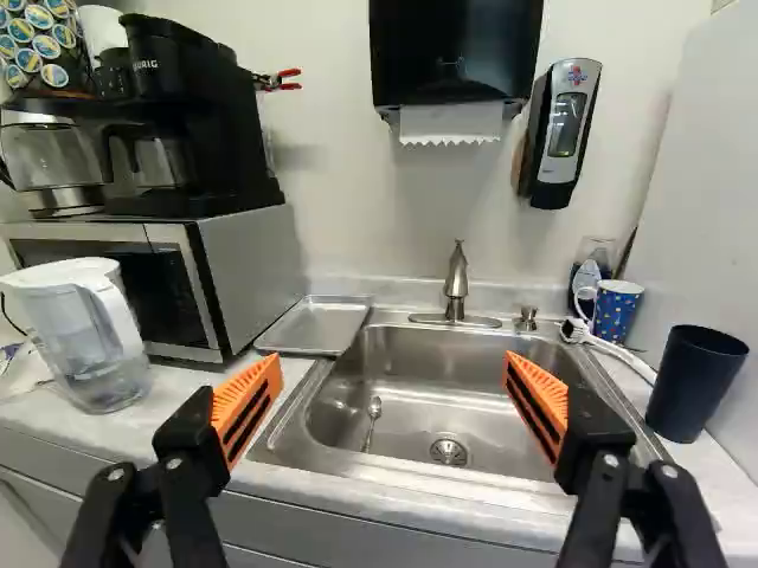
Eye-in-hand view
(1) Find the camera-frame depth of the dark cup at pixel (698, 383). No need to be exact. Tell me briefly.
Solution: Approximately 15 inches.
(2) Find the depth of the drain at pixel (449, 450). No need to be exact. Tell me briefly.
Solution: Approximately 27 inches.
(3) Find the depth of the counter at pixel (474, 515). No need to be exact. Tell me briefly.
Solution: Approximately 14 inches.
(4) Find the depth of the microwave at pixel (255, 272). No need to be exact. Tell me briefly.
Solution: Approximately 26 inches.
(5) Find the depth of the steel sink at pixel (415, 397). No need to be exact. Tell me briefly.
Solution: Approximately 32 inches.
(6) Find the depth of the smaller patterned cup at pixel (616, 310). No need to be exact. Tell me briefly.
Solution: Approximately 25 inches.
